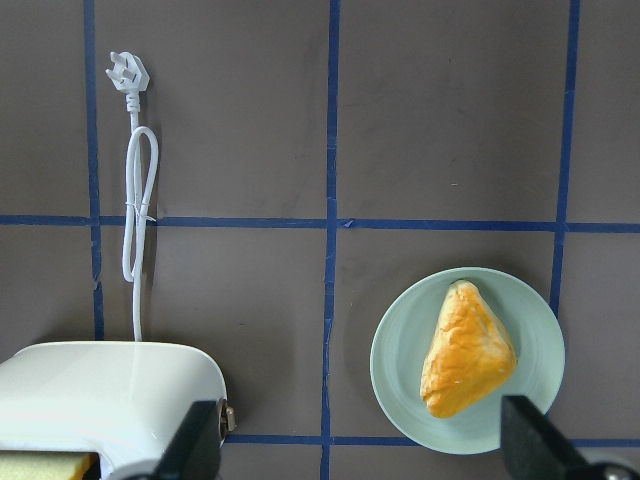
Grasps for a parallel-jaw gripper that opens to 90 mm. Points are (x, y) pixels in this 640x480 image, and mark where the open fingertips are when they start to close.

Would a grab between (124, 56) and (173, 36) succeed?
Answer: No

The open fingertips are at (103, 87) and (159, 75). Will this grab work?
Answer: Yes

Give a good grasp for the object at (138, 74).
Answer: [[110, 93], [158, 73]]

